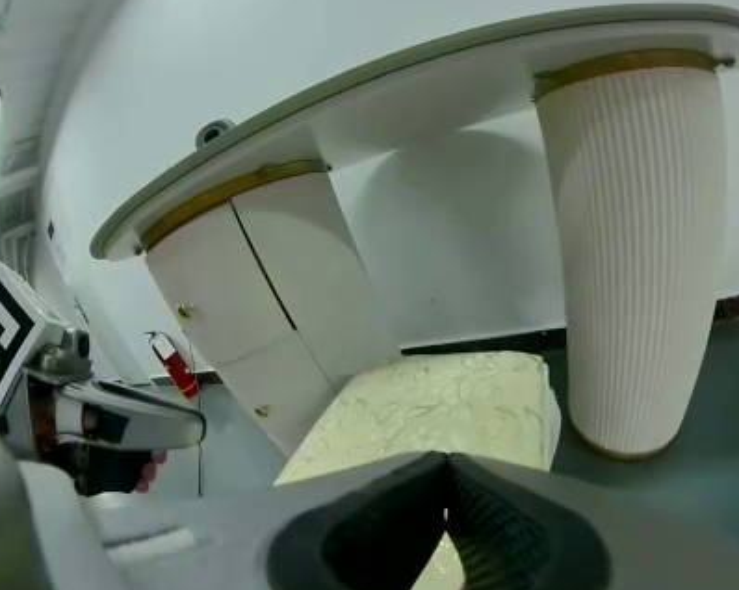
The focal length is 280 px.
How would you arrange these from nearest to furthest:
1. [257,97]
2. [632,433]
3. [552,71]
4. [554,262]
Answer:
[552,71] → [632,433] → [554,262] → [257,97]

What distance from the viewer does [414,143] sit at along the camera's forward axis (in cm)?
71.2

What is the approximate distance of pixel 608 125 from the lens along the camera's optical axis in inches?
8.65

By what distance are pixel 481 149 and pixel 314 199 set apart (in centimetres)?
46.2

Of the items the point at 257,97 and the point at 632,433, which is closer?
the point at 632,433

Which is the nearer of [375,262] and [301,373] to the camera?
[301,373]

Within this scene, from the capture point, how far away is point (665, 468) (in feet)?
1.04

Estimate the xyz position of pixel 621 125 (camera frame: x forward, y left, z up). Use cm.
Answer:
(20.7, -26.6, 20.3)

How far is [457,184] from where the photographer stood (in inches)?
28.15

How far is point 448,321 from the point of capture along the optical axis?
916 millimetres

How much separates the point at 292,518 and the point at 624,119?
413 millimetres

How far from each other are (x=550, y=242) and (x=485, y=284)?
23.4 cm

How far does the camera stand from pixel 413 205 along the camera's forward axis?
0.79m

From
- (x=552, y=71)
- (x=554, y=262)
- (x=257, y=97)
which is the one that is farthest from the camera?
(x=257, y=97)

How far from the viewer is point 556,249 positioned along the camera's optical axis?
2.200ft

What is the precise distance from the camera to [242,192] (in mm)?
407

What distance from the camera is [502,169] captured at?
2.130 ft

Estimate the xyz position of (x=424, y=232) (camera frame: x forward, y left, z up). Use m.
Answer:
(0.815, -0.157, 0.187)

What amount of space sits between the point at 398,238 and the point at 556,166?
1.820 feet

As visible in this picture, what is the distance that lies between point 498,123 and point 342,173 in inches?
18.25

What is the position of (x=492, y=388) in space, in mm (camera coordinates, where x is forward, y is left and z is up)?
(246, -118, -93)

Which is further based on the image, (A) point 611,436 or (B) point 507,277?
(B) point 507,277

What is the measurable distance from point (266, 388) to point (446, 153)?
696 mm
